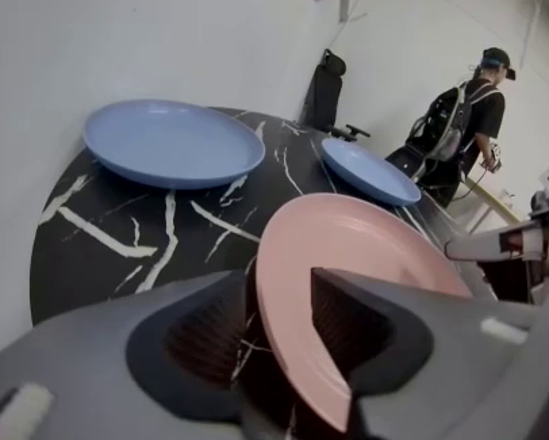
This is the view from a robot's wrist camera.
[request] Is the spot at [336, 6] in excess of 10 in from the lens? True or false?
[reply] True
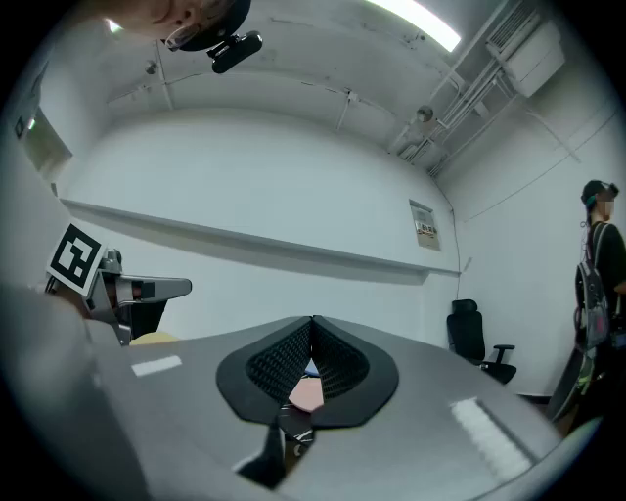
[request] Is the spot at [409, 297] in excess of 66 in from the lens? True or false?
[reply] False
